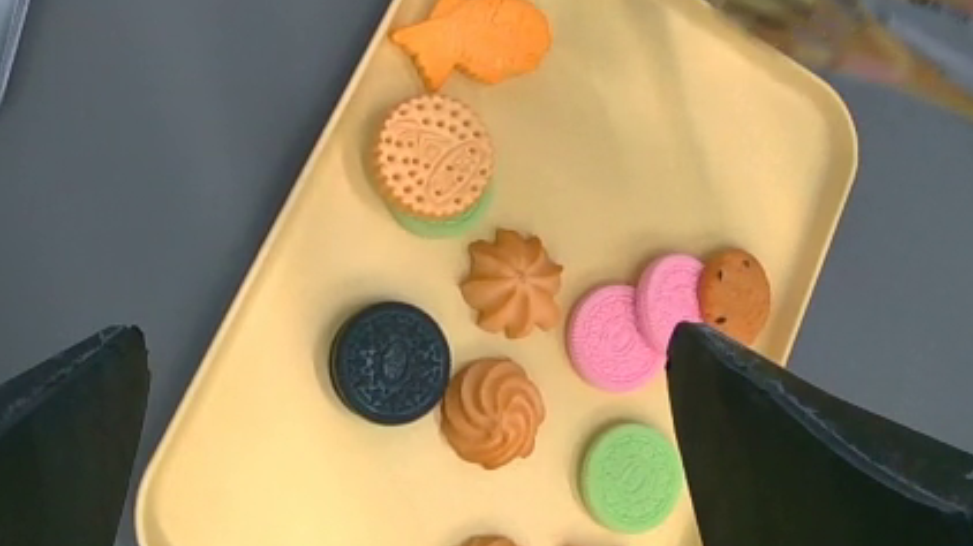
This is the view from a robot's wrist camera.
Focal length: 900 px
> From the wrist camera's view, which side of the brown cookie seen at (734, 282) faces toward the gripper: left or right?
left
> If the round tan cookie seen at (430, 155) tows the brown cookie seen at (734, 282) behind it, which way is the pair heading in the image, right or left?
left
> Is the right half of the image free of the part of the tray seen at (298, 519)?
yes
